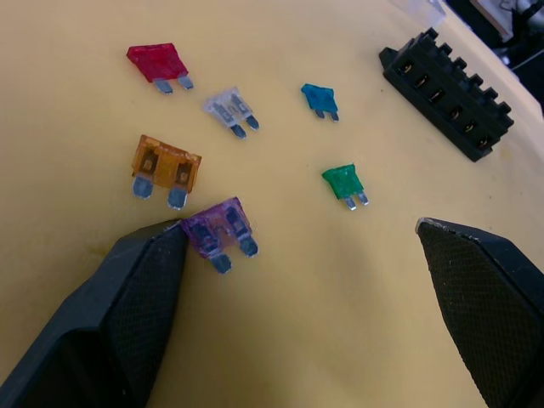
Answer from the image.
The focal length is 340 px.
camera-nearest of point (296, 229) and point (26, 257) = point (26, 257)
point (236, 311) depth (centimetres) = 9
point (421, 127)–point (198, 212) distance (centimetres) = 18
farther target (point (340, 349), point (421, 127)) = point (421, 127)
